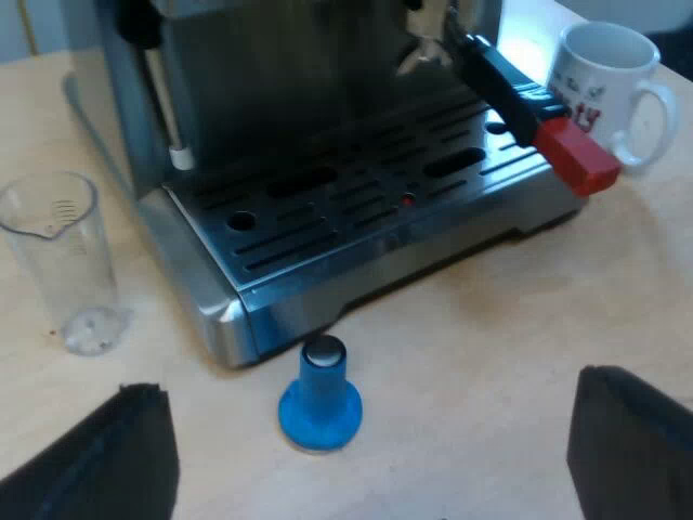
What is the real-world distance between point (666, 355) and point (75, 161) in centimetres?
48.0

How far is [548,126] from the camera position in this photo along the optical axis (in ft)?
1.160

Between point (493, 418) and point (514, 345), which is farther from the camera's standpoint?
point (514, 345)

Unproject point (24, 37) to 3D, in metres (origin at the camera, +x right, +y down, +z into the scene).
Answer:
(-0.577, -0.416, 1.150)

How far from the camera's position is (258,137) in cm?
47.2

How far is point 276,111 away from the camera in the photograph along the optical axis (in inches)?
18.36

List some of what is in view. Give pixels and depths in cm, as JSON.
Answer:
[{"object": "desk", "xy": [509, 325], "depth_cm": 46.1}, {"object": "espresso machine", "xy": [325, 98], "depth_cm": 48.3}]

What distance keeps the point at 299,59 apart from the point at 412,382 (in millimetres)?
231

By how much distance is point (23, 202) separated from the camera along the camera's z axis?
365mm

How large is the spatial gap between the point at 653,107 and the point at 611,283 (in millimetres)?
263

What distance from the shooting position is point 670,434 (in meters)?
0.089

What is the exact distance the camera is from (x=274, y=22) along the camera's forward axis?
42.2 centimetres

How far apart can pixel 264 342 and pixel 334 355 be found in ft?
0.238

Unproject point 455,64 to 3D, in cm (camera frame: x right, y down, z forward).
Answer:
(6.2, -13.3, 41.3)

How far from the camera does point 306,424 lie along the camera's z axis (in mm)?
378

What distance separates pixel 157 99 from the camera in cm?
39.8

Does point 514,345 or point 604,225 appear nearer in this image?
point 514,345

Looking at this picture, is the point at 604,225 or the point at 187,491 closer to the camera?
the point at 187,491
